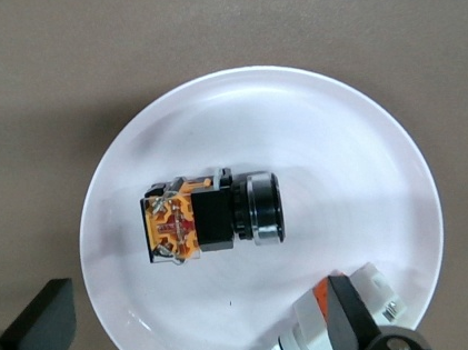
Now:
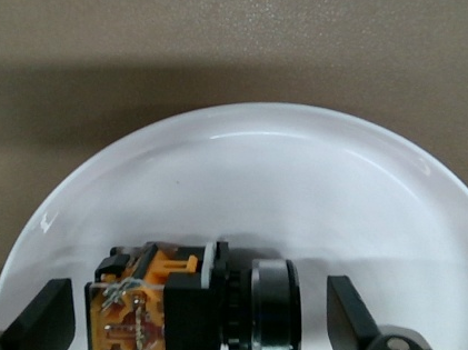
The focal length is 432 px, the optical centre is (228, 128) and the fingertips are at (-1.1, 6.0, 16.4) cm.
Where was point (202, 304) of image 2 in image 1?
[216, 202]
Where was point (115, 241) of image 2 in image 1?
[152, 181]
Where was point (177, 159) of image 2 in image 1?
[188, 116]
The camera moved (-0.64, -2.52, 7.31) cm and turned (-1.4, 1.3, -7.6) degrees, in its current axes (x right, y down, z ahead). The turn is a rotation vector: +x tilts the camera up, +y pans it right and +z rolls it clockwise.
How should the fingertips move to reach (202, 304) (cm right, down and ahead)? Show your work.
Match in image 1: (216, 202)
Lens distortion: small
Corrected for the turn = (216, 202) rotated by (1.4, -1.3, 7.6) degrees = (197, 188)
Disparity in y = 188 - 304 = -116 px
Pixels from centre = 188 - 128 = 60 px
Depth = (focal length × move down - pixels from centre × move ahead) / disparity = (432 × (-2.52) - 60 × 7.31) / (-116) = (-1088.64 - 438.6) / (-116) = -1527.24 / (-116) = 13.2 cm
Right of the camera = (x - centre x) × depth / focal length = (202 - 228) × 13.2 / 432 = -0.8 cm
Down from the camera = (y - centre y) × depth / focal length = (304 - 128) × 13.2 / 432 = 5.4 cm
Offset = (right, down, depth) - fingertips = (-0.8, 5.4, 13.2) - (-1.1, 6.0, 16.4) = (0.3, -0.6, -3.2) cm
Between the fingers? maybe
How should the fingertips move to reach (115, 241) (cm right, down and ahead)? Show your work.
Match in image 1: (152, 181)
Lens distortion: small
Corrected for the turn = (152, 181) rotated by (1.4, -1.3, 7.6) degrees = (136, 159)
Disparity in y = 159 - 241 = -82 px
Pixels from centre = 159 - 128 = 31 px
Depth = (focal length × move down - pixels from centre × move ahead) / disparity = (432 × (-2.52) - 31 × 7.31) / (-82) = (-1088.64 - 226.61) / (-82) = -1315.25 / (-82) = 16.0 cm
Right of the camera = (x - centre x) × depth / focal length = (115 - 228) × 16.0 / 432 = -4.2 cm
Down from the camera = (y - centre y) × depth / focal length = (241 - 128) × 16.0 / 432 = 4.2 cm
Offset = (right, down, depth) - fingertips = (-4.2, 4.2, 16.0) - (-1.1, 6.0, 16.4) = (-3.1, -1.8, -0.4) cm
Between the fingers? maybe
